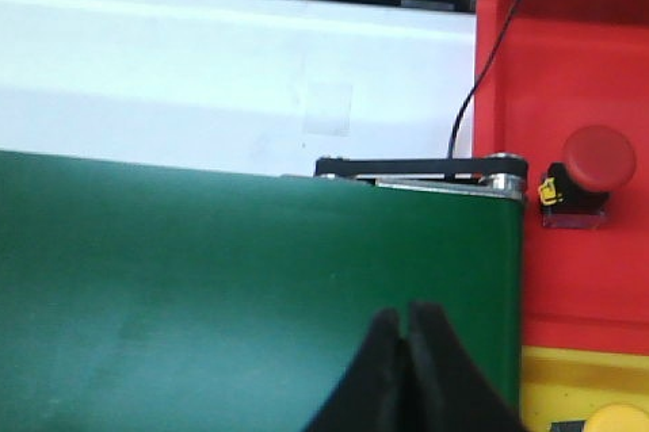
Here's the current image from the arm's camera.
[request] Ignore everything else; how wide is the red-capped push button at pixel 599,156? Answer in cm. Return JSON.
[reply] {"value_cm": 3.5}
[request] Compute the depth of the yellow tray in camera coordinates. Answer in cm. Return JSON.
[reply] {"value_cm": 36.6}
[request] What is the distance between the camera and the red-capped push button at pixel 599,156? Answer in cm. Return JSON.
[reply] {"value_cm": 34.5}
